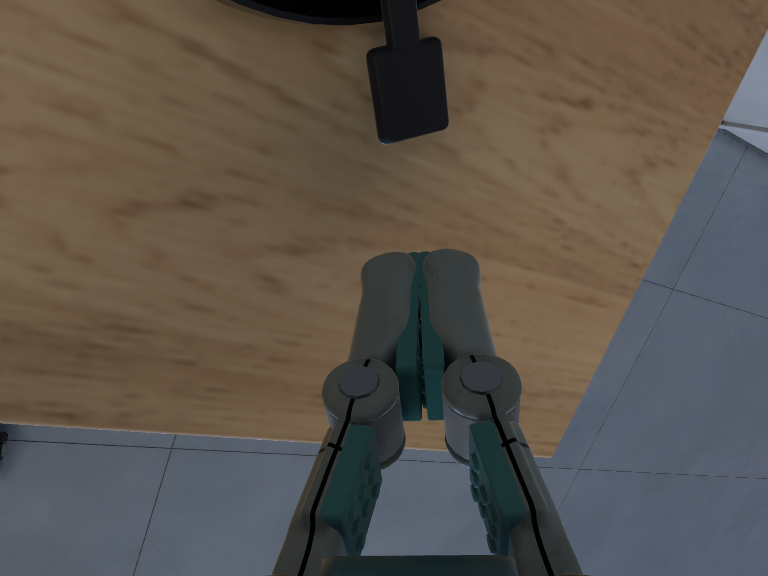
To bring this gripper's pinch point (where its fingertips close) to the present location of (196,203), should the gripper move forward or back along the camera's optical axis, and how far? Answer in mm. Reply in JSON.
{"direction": "forward", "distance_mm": 92}

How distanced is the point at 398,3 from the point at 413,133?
0.039 meters

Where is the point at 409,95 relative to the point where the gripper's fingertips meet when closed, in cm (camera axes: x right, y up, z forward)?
(0.0, 6.6, 6.5)

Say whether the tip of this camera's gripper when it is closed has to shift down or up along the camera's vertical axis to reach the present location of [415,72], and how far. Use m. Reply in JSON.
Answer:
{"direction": "up", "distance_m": 0.073}

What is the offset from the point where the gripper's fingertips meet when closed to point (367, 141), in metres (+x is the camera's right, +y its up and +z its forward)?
(-0.014, 0.063, 0.109)

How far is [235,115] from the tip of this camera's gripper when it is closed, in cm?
12.4

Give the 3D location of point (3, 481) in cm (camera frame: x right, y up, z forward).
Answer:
(-69.4, -35.3, 105.0)

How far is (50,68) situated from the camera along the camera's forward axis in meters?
0.178

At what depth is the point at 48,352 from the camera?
0.693 feet

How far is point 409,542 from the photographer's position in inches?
61.65

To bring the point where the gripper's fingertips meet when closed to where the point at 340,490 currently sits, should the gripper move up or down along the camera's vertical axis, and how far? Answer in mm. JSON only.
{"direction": "down", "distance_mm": 24}

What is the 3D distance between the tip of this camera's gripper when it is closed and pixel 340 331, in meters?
0.142

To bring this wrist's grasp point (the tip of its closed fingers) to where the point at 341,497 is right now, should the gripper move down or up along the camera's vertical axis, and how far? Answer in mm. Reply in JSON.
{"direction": "down", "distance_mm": 24}

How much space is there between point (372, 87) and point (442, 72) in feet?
0.079

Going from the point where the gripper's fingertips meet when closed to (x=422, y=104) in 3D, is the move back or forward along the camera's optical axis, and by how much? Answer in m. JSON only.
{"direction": "forward", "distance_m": 0.068}

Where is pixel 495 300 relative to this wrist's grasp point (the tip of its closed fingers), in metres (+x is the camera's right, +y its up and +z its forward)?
(0.048, -0.002, 0.168)

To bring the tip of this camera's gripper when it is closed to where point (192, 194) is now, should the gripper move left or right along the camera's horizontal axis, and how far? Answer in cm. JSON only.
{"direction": "left", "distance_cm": 7.8}

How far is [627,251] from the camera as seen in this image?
312mm

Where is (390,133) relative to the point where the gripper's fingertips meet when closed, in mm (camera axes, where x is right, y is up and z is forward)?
(-6, 55, 68)

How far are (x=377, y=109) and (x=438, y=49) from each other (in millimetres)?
27
